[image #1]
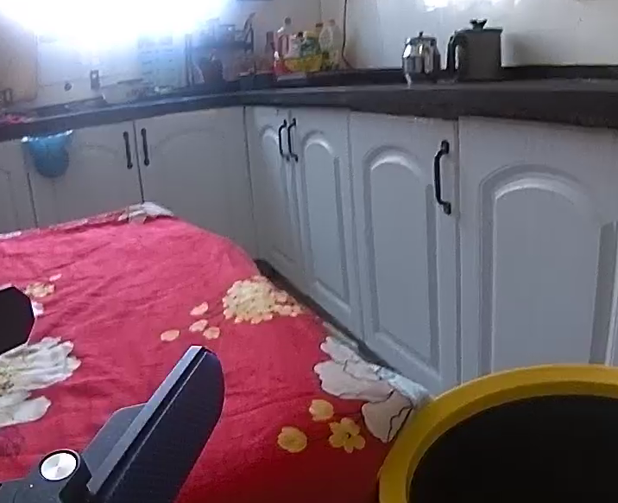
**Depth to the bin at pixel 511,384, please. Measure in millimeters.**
417mm

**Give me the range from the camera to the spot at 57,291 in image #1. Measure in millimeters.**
561mm

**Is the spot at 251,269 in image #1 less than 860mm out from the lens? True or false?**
true

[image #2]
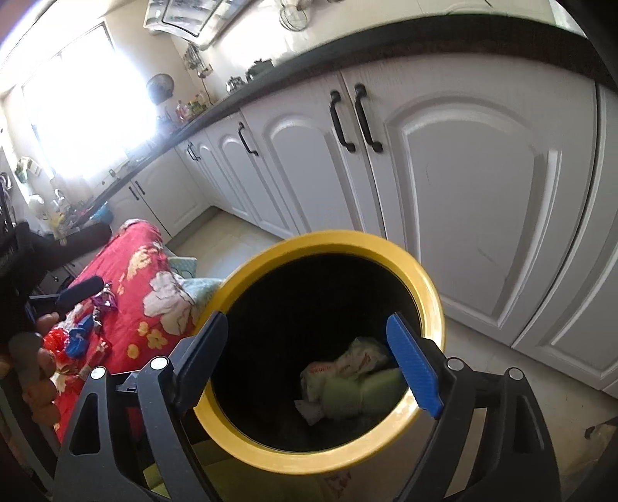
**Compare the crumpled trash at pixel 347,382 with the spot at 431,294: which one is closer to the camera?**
the spot at 431,294

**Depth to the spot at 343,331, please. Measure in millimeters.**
396mm

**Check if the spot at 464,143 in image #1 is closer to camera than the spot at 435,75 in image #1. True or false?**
true

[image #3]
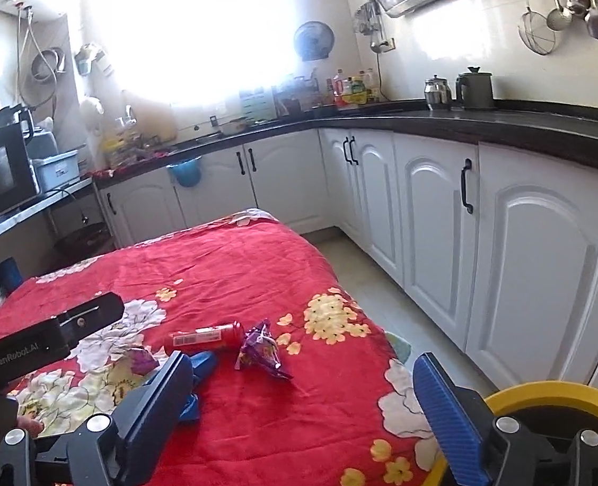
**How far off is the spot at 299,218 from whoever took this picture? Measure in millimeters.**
1867mm

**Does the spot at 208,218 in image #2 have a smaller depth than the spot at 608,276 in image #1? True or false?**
false

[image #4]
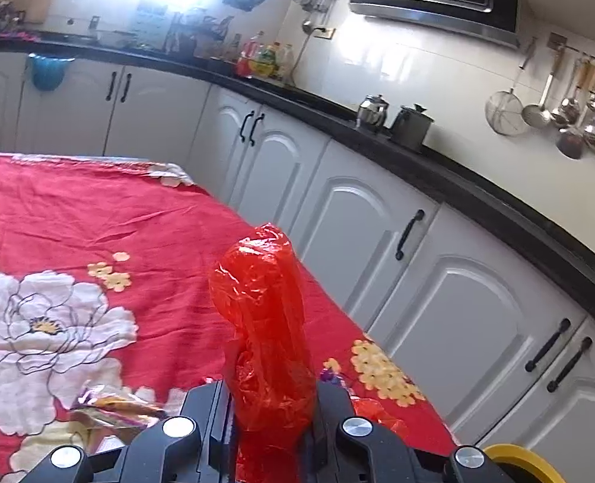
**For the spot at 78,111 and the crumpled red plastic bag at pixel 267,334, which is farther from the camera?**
the spot at 78,111

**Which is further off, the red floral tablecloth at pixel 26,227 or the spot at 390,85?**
the spot at 390,85

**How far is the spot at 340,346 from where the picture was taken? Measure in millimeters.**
356mm

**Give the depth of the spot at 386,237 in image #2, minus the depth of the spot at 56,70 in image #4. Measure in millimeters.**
-501mm

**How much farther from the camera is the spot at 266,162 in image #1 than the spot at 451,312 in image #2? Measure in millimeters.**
1269mm

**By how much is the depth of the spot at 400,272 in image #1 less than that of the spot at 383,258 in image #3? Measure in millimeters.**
237mm

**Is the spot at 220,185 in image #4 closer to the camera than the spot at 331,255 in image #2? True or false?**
false

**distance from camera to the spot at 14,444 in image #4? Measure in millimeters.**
137mm

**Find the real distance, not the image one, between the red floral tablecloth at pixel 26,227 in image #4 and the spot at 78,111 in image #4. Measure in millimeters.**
1215mm

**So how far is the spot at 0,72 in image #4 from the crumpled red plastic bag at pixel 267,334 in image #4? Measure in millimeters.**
1558mm

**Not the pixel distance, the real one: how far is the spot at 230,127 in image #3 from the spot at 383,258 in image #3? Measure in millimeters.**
1302mm

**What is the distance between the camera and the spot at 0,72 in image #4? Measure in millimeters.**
935mm

